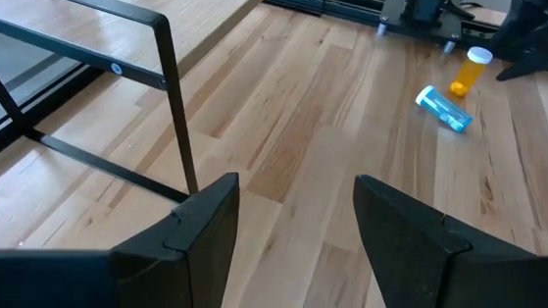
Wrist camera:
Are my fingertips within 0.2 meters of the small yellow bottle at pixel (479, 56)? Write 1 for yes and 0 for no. 0
